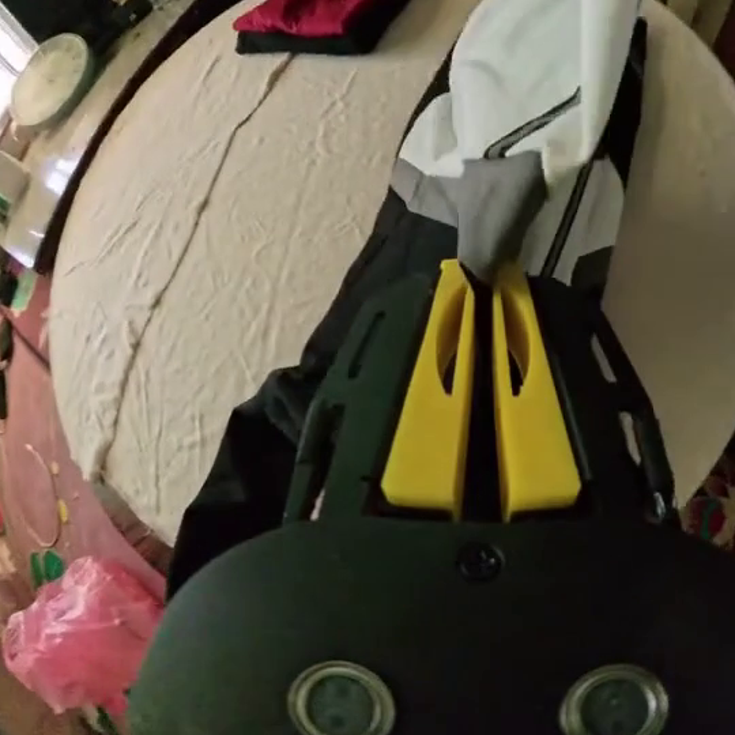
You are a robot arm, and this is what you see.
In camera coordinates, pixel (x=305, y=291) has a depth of 46 cm.
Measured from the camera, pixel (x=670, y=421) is 30 cm away.
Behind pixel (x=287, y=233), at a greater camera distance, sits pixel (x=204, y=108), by 13 cm.
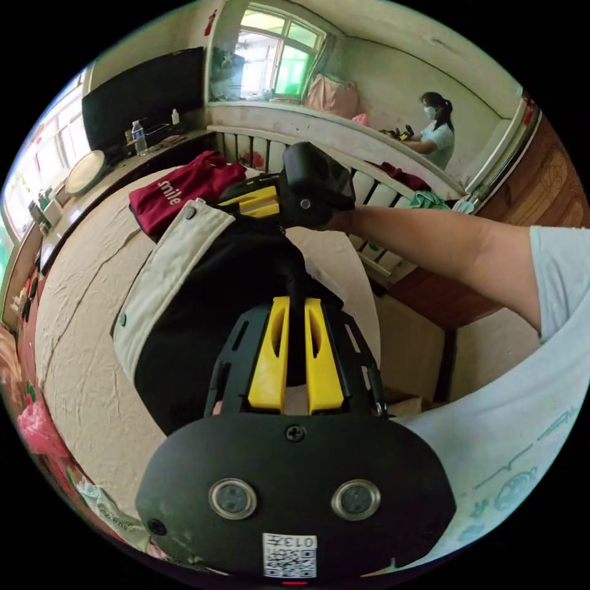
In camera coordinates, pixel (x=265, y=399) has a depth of 6 cm.
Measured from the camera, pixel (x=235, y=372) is 7 cm away.
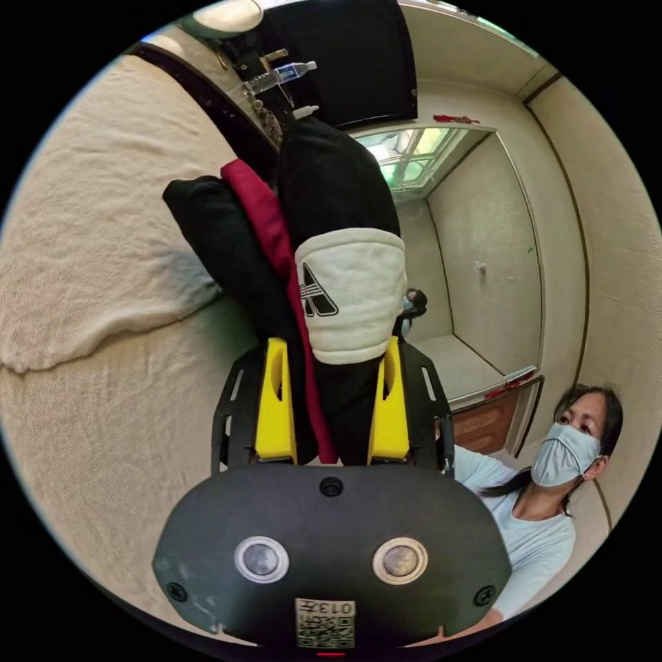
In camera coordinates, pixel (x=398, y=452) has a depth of 6 cm.
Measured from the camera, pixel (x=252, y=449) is 6 cm away.
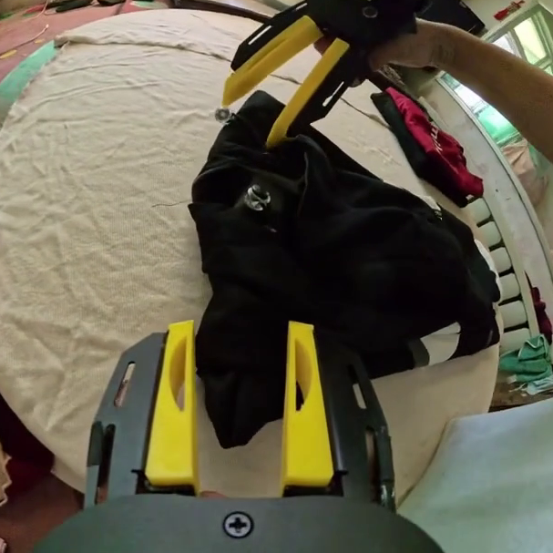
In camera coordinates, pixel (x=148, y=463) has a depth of 5 cm.
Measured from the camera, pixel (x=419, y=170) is 59 cm away.
